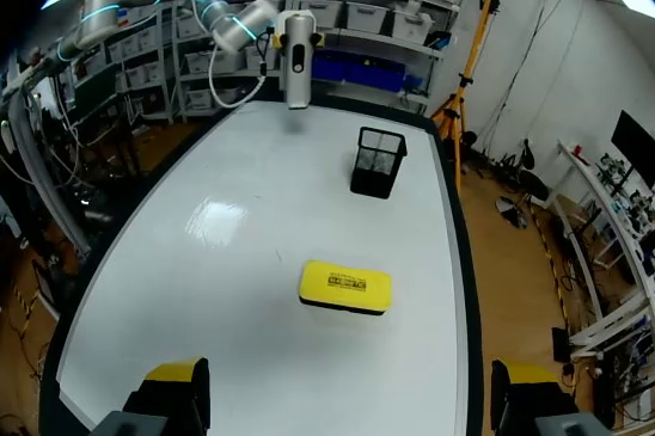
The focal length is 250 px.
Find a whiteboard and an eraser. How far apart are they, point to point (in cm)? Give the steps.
Whiteboard: at (238, 262), depth ≈ 32.2 cm
Eraser: at (344, 288), depth ≈ 29.6 cm
Difference in the image plane ≈ 15.0 cm
Depth difference = 32.2 − 29.6 = 2.6 cm
Total distance = √(difference in the image plane² + depth difference²) = √(15.0² + 2.6²) = 15.2 cm
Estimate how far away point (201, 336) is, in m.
0.253
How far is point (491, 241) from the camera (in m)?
1.612
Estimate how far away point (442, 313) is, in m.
0.322
